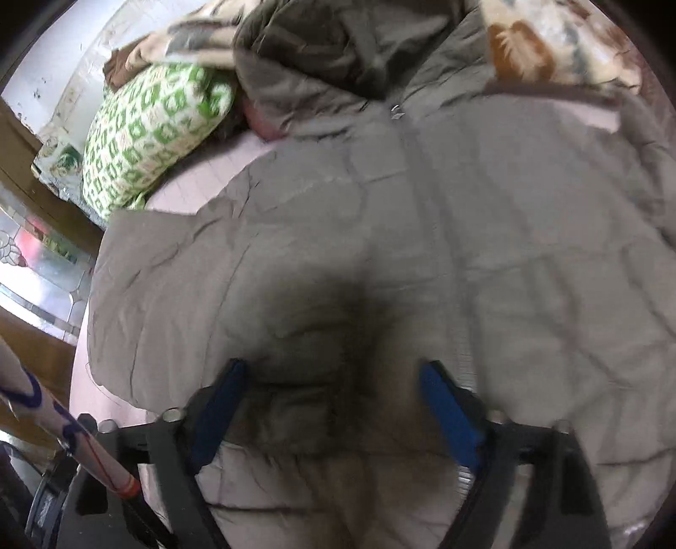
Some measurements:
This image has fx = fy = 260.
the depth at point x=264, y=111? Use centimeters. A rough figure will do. 26 centimeters.
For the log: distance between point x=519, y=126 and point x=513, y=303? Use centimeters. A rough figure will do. 20 centimeters.
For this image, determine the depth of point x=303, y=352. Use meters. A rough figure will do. 0.14 meters.
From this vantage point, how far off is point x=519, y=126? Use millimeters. 172 millimeters.
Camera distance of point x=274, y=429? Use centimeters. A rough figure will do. 13 centimeters.
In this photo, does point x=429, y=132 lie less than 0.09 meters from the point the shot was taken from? No.
